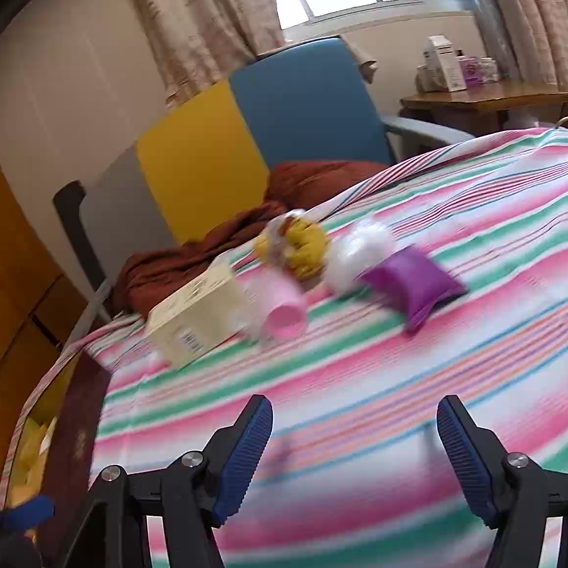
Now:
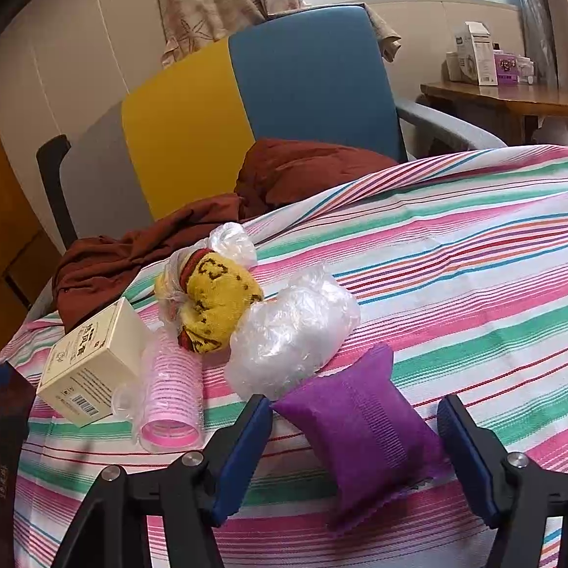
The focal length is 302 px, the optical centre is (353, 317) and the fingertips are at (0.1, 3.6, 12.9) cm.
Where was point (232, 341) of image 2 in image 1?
[322, 260]
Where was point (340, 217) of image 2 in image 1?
[365, 203]
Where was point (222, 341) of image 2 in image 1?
[314, 264]
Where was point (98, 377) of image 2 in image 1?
[209, 312]
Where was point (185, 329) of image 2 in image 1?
[288, 261]
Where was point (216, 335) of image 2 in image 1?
[311, 258]
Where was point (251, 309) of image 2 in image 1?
[333, 241]
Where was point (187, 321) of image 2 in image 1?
[289, 255]
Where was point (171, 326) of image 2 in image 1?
[275, 263]
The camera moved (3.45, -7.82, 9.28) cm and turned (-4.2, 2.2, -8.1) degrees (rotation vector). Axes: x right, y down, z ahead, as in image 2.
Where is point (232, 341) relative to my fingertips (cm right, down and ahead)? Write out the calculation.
Match in image 1: (322, 260)
Lens distortion: small
Corrected for the turn = (322, 260) rotated by (4.2, -2.2, 8.1) degrees = (320, 232)
Shift in y = 232 − 341 = -109 px
Pixels from centre = 232 − 317 = -85 px
Depth = (focal length × move down − pixels from centre × move ahead) / shift = (302 × (-7.82) − (-85) × 9.28) / (-109) = (-2361.64 − (-788.8)) / (-109) = -1572.84 / (-109) = 14.4 cm
Right of the camera ≈ -6.2 cm
Down from the camera ≈ 1.2 cm
Offset = (right, down, depth) − fingertips = (-6.2, 1.2, 14.4) − (0.1, 3.6, 12.9) = (-6.3, -2.4, 1.5) cm
Between the fingers? no
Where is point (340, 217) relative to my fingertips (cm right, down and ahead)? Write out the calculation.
Match in image 1: (365, 203)
Lens distortion: too large to triangulate
Estimated depth ≈ 24.7 cm
Right of the camera ≈ -1.1 cm
Down from the camera ≈ -8.5 cm
Offset = (right, down, depth) − fingertips = (-1.1, -8.5, 24.7) − (0.1, 3.6, 12.9) = (-1.2, -12.1, 11.8) cm
Between the fingers? no
